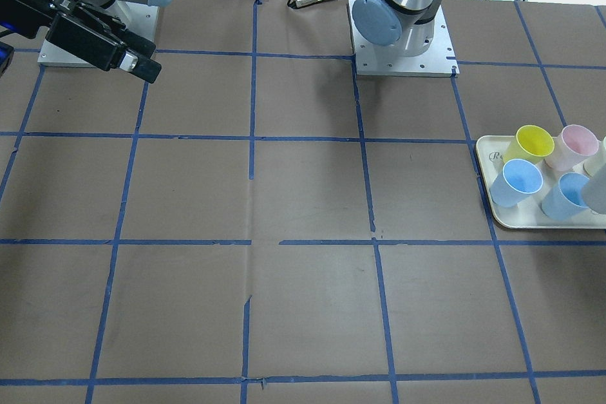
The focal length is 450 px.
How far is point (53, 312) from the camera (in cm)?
77.1
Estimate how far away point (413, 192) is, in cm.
91.6
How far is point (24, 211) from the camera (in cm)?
86.3
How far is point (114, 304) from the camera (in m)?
0.779
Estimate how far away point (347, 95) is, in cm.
104.2
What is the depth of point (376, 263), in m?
0.839
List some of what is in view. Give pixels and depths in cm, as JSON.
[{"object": "yellow plastic cup", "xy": [531, 143], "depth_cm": 94.4}, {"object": "cream plastic tray", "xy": [534, 176], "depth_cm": 86.8}, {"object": "pink plastic cup", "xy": [564, 156], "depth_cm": 91.1}]
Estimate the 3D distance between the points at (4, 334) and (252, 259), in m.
0.428
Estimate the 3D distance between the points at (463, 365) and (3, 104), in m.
1.062
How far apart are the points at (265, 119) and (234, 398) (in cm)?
55.5
